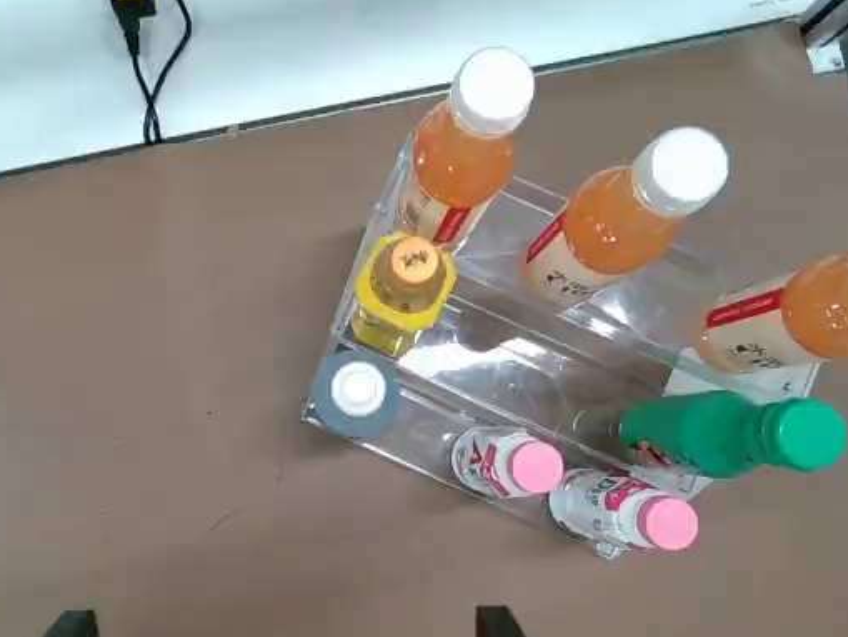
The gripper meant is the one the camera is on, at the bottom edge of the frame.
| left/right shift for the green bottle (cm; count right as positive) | 28.2 |
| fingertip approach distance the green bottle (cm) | 29.8 |
